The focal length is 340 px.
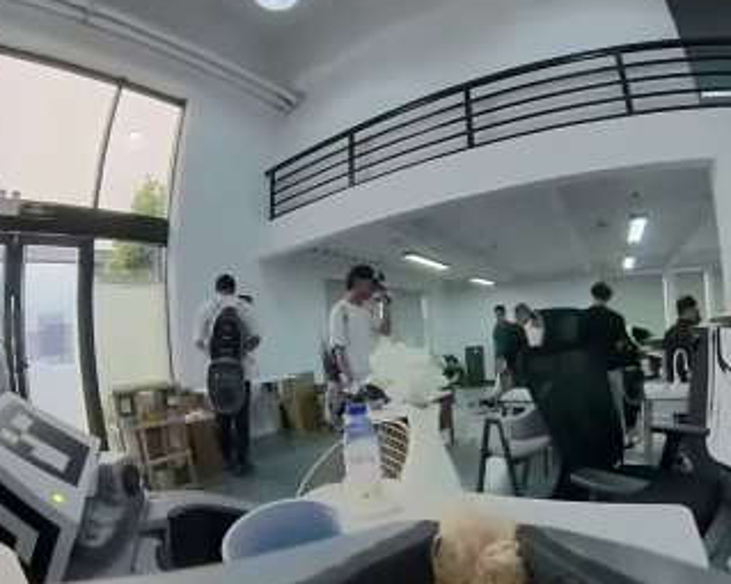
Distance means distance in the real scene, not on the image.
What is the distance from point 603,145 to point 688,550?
118.23 inches

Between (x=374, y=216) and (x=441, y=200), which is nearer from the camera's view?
(x=441, y=200)

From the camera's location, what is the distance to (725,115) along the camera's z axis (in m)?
1.668

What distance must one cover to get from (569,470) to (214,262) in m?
4.463

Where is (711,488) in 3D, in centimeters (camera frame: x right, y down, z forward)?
(109.6, 63.1, 63.1)

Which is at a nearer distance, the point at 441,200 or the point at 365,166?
the point at 441,200

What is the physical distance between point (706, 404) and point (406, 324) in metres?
5.148

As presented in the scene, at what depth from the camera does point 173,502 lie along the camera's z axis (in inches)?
7.73

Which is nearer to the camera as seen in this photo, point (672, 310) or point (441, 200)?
point (441, 200)

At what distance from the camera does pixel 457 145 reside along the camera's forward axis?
3370 millimetres

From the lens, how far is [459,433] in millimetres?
3661

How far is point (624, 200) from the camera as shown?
3179 mm

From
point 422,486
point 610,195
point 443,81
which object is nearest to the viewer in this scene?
point 422,486

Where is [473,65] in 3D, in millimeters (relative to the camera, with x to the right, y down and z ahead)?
(974, -2460, 3346)

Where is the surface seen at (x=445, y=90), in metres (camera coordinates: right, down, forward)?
(0.718, -2.152, 3.448)

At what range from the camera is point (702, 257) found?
3.724 metres

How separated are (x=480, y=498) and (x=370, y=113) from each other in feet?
14.403

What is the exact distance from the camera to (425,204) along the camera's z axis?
333.2 cm

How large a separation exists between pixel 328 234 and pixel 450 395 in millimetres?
2279

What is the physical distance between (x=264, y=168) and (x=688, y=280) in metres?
6.829

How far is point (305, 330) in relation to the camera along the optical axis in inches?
208.55

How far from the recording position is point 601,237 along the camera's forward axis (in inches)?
167.24

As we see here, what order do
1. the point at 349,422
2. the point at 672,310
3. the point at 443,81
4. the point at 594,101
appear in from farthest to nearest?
1. the point at 672,310
2. the point at 443,81
3. the point at 594,101
4. the point at 349,422
